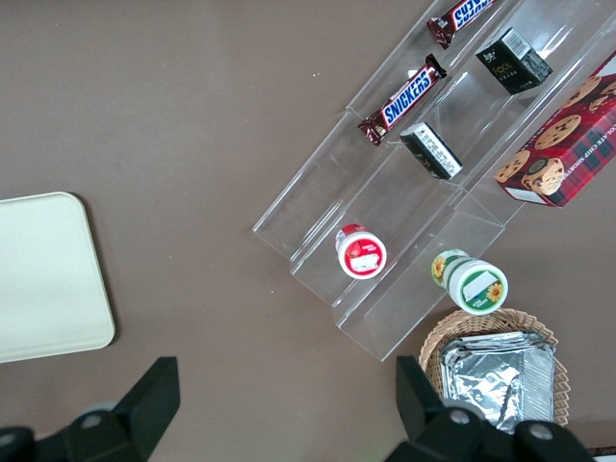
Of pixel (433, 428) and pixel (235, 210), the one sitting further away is pixel (235, 210).
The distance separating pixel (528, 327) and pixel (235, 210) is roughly 49.9 centimetres.
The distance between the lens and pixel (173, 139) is 58.3 centimetres.
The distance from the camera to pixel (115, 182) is 59.3 centimetres.
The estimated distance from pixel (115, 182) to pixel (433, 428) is 61.2 centimetres.
